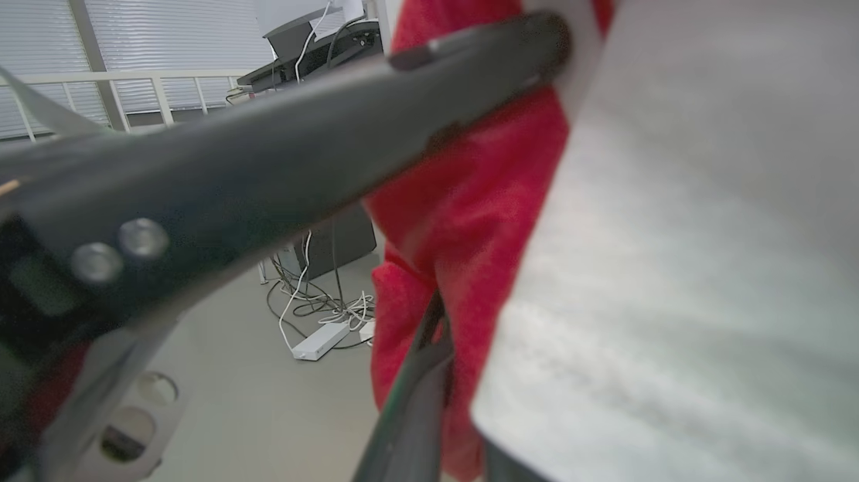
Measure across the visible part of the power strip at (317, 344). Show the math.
Real size ≈ 20.3 cm
Endpoints: (298, 359), (346, 323)
Apparent size = √((346 - 298)² + (359 - 323)²) = 60 px
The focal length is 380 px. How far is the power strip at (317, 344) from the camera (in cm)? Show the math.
Depth = focal length · real size / apparent size = 380 · 20.3 / 60 = 128.6 cm
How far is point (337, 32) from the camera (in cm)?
94.3
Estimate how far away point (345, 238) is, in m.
2.16
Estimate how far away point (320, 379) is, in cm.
110.4
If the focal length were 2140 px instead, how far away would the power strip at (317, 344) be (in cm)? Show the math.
Depth = focal length · real size / apparent size = 2140 · 20.3 / 60 = 724.0 cm
